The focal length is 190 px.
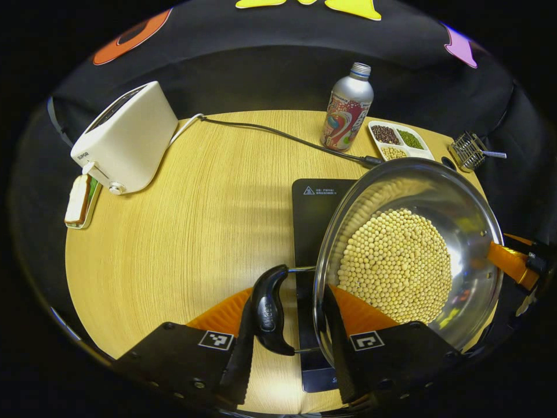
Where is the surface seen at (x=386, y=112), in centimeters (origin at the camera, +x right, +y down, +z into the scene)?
(26.8, -28.5, 35.7)

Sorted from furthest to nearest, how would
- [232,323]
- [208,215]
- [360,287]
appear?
[208,215] > [360,287] > [232,323]

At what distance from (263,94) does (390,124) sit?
29.9cm

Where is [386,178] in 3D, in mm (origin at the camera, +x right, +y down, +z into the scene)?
(101, -34, 153)

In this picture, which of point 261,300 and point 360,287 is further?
point 360,287

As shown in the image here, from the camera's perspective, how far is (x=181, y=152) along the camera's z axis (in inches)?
12.33

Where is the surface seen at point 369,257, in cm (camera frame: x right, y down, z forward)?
(9.6, 5.9, 17.6)

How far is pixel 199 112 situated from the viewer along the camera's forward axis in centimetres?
35.7

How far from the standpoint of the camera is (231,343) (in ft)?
0.205

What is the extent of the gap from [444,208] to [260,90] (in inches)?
16.67

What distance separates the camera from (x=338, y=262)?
17.4 cm

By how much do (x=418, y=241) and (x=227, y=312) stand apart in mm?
227

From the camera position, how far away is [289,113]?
1.178 ft

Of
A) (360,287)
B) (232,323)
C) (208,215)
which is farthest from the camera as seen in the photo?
(208,215)

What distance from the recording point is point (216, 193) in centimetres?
27.7

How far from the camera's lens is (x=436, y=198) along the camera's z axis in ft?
0.575

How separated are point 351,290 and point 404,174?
0.485 feet

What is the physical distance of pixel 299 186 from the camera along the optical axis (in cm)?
23.7

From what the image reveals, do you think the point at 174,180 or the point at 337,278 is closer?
the point at 337,278

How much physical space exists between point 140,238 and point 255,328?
0.266 metres

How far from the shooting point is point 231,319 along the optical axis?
0.092m

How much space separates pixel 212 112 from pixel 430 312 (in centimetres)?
58.2
